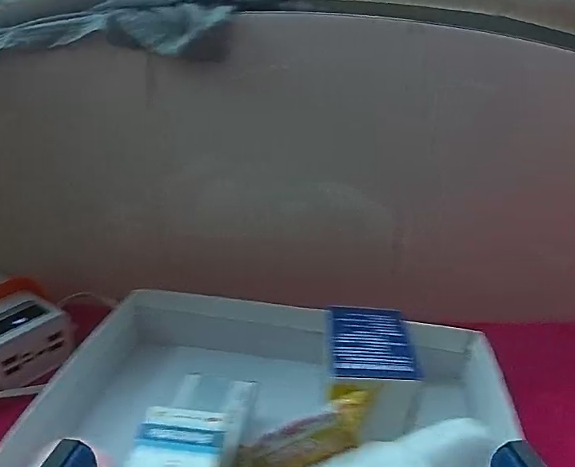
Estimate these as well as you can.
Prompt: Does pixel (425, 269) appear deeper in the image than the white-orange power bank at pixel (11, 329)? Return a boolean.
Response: True

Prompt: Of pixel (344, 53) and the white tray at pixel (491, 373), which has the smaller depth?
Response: The white tray at pixel (491, 373) is in front.

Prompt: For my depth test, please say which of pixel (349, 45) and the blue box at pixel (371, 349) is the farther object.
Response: Farther: pixel (349, 45)

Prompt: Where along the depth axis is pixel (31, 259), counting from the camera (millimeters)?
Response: Pixel (31, 259) sits about 407 millimeters away.

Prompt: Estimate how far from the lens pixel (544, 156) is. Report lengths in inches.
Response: Roughly 14.7 inches.

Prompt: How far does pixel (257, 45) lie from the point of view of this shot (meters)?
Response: I'd estimate 0.352 meters.

